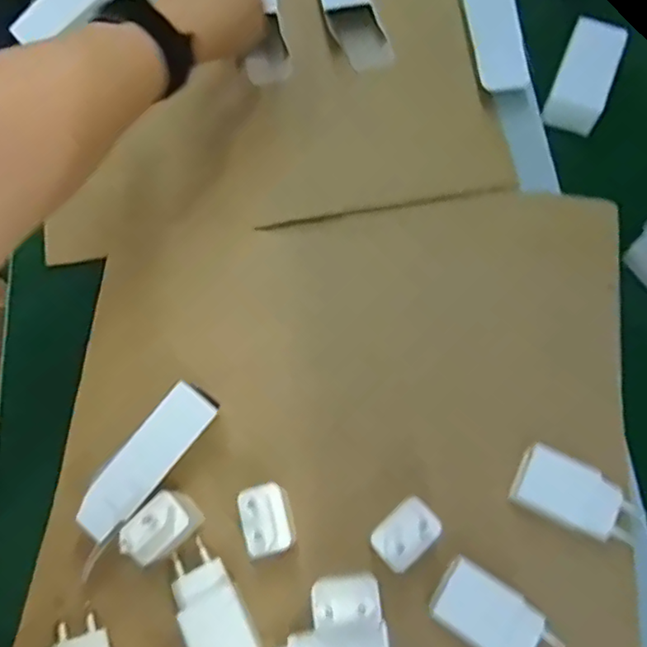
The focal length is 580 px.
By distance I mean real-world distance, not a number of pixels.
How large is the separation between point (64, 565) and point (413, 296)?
0.331 metres

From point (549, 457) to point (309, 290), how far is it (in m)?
0.226

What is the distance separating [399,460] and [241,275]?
198 millimetres

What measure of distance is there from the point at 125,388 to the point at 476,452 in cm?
27.9

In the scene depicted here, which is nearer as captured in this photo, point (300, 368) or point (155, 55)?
point (155, 55)

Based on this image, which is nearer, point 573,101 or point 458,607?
point 458,607

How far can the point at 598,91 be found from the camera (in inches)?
19.08

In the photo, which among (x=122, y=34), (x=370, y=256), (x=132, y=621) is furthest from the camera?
(x=370, y=256)

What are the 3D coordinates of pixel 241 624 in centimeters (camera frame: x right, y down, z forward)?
(-5.1, 18.6, 36.0)

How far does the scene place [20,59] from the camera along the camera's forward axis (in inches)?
11.10

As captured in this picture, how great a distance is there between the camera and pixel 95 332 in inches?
17.39

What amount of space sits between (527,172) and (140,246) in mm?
323

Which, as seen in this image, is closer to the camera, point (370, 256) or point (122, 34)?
point (122, 34)

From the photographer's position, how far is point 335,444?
1.578ft

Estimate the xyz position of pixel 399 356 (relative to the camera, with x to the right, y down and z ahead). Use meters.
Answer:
(0.064, 0.028, 0.497)

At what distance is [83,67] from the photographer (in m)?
0.302

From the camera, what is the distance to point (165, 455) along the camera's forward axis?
376 millimetres

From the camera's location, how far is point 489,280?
0.490 meters

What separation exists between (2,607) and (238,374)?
8.98 inches

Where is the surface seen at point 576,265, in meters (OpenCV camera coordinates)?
(0.204, -0.047, 0.469)

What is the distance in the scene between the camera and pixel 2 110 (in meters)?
0.268

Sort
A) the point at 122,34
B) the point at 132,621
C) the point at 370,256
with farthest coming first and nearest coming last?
the point at 370,256 > the point at 132,621 > the point at 122,34

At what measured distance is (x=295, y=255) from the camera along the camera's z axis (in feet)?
1.592
